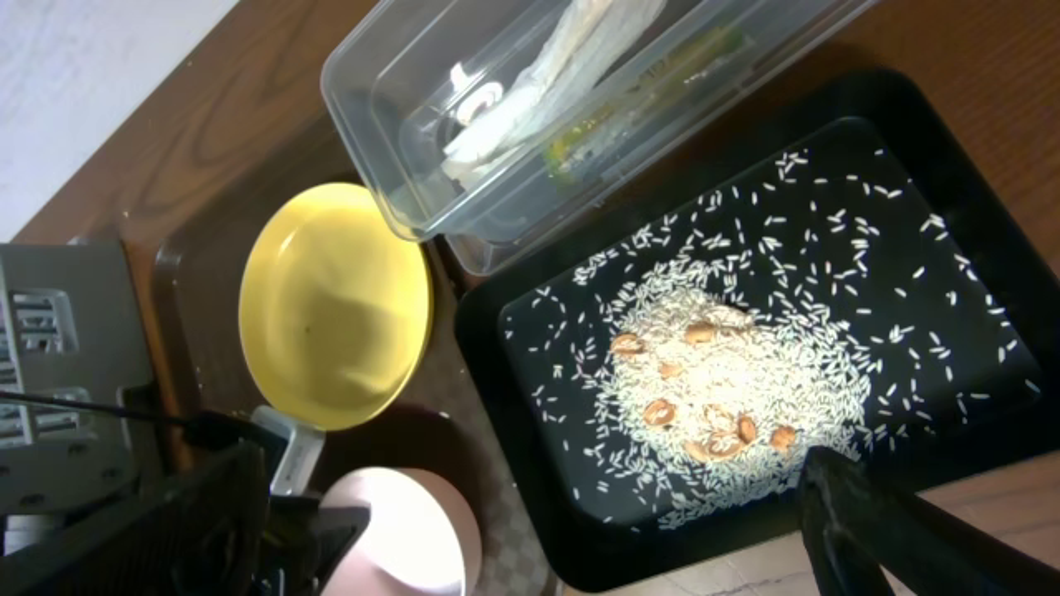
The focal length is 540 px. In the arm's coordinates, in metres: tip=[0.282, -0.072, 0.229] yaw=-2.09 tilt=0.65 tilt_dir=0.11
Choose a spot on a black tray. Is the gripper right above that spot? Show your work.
Black tray: pixel (870, 110)
Spot straight below the gripper: (692, 390)
Gap right in the picture ~ 0.092 m
Gap up in the picture ~ 0.147 m
Picture right, in the arm's axes = (cos(yaw), sin(yaw)) = (cos(-2.09), sin(-2.09)) = (-0.496, -0.868)
Picture up, in the arm's axes = (-sin(yaw), cos(yaw)) = (0.868, -0.496)
Move = gap right * picture right + gap up * picture up = 0.092 * (-0.496, -0.868) + 0.147 * (0.868, -0.496) = (0.082, -0.153) m
Target = tip + move = (0.282, -0.072) + (0.082, -0.153) = (0.364, -0.225) m
Distance to move = sqrt(0.082**2 + (-0.153)**2) = 0.174 m
Lined up (within 0.02 m)? 0.174 >= 0.02, so no
